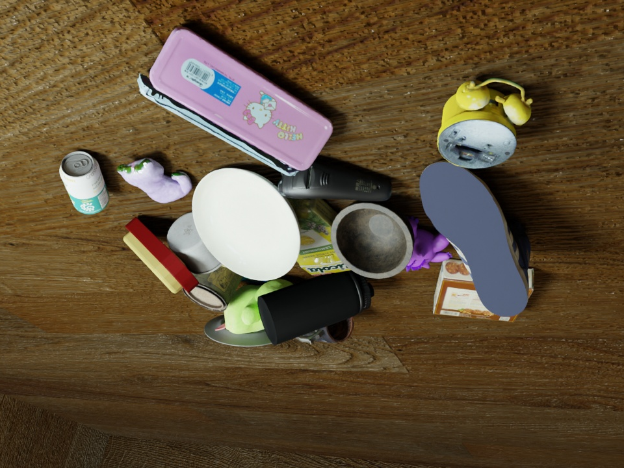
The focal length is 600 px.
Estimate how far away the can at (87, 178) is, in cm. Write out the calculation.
Edges: (71, 152), (98, 212)
Actual size ~ 9.8 cm
Size in pixels = sqrt((98 - 71)**2 + (212 - 152)**2) = 66 px
Depth = focal length * actual size / size in pixels = 600 * 9.8 / 66 = 89.1 cm
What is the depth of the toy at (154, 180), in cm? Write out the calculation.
Edges: (119, 165), (187, 194)
Actual size ~ 10.8 cm
Size in pixels = sqrt((187 - 119)**2 + (194 - 165)**2) = 74 px
Depth = focal length * actual size / size in pixels = 600 * 10.8 / 74 = 87.6 cm
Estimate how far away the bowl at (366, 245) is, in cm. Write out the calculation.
Edges: (331, 240), (413, 240)
Actual size ~ 11.8 cm
Size in pixels = 413 - 331 = 82 px
Depth = focal length * actual size / size in pixels = 600 * 11.8 / 82 = 86.3 cm
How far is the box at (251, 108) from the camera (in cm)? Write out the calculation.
Edges: (160, 51), (322, 148)
Actual size ~ 22.2 cm
Size in pixels = sqrt((322 - 160)**2 + (148 - 51)**2) = 189 px
Depth = focal length * actual size / size in pixels = 600 * 22.2 / 189 = 70.5 cm
